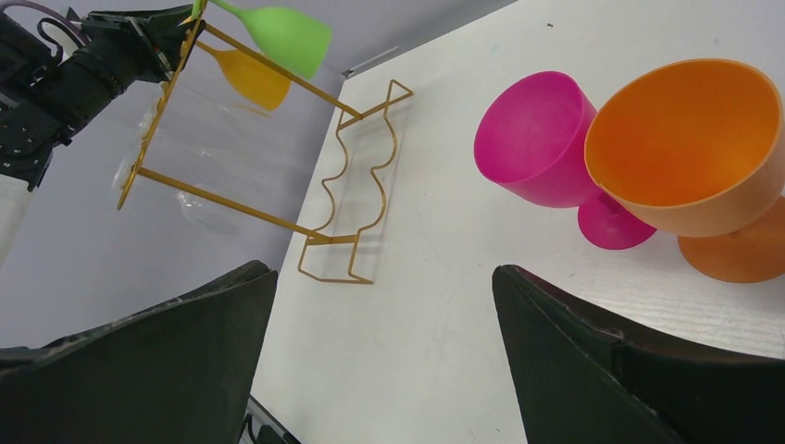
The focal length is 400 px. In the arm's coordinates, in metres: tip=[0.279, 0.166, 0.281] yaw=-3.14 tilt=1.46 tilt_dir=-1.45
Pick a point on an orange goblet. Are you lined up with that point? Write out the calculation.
Orange goblet: pixel (685, 141)
Going straight down, the gripper lands at: (646, 367)
Error right in the picture ≈ 0.091 m
Error up in the picture ≈ 0.105 m
Picture right, in the arm's axes = (cos(yaw), sin(yaw)) = (cos(-3.14), sin(-3.14)) = (-1.000, -0.002)
Picture up, in the arm's axes = (-sin(yaw), cos(yaw)) = (0.002, -1.000)
Move = error right × picture right + error up × picture up = 0.091 × (-1.000, -0.002) + 0.105 × (0.002, -1.000) = (-0.091, -0.105) m
Target = tip + move = (0.279, 0.166) + (-0.091, -0.105) = (0.188, 0.061) m
Length of the move = √((-0.091)² + (-0.105)²) = 0.139 m
Lined up (within 0.02 m)? 0.139 ≥ 0.02, so no
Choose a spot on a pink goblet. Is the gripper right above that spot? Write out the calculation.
Pink goblet: pixel (532, 129)
Going straight down, the gripper lands at: (646, 367)
Error right in the picture ≈ 0.007 m (as if seen from straight overhead; perspective puts the point's pixel left of the landing spot)
Error up in the picture ≈ 0.162 m
Picture right, in the arm's axes = (cos(yaw), sin(yaw)) = (cos(-3.14), sin(-3.14)) = (-1.000, -0.002)
Picture up, in the arm's axes = (-sin(yaw), cos(yaw)) = (0.002, -1.000)
Move = error right × picture right + error up × picture up = 0.007 × (-1.000, -0.002) + 0.162 × (0.002, -1.000) = (-0.007, -0.162) m
Target = tip + move = (0.279, 0.166) + (-0.007, -0.162) = (0.272, 0.004) m
Length of the move = √((-0.007)² + (-0.162)²) = 0.162 m
Lined up (within 0.02 m)? 0.162 ≥ 0.02, so no
